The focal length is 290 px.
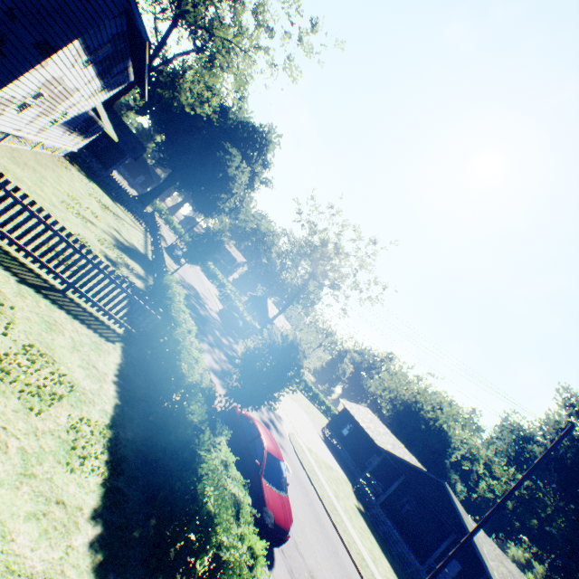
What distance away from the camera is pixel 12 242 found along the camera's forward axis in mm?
8750

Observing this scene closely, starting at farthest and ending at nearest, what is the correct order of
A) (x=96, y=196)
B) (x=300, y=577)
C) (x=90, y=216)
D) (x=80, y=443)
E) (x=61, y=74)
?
(x=96, y=196) > (x=90, y=216) > (x=61, y=74) > (x=300, y=577) > (x=80, y=443)

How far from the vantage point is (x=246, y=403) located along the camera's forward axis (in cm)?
1123

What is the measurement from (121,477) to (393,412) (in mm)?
61330

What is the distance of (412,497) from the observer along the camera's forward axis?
28.6 metres

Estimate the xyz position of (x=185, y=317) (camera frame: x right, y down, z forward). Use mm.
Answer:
(-4844, 1321, 13422)

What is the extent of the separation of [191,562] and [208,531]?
0.50 m

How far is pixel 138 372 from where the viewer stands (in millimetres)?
10047

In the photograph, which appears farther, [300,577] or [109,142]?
[109,142]

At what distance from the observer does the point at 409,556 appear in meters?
22.2

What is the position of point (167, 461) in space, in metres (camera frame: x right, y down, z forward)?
(-2.96, 4.19, 7.04)

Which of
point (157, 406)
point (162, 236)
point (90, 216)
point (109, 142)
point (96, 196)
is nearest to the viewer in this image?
point (157, 406)

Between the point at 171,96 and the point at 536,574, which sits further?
the point at 536,574

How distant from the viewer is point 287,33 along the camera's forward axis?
92.3ft

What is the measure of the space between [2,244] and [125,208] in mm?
28788

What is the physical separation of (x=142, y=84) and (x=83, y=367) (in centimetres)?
1855

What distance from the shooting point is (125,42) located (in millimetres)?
13508

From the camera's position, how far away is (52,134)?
18188mm

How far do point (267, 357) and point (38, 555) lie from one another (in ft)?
26.2

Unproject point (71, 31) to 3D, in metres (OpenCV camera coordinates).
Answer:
(-7.92, -9.37, 10.50)

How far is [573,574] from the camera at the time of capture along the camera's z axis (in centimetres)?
3972

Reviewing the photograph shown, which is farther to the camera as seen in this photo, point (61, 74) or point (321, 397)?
point (321, 397)

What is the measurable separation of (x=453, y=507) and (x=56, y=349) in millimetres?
28924
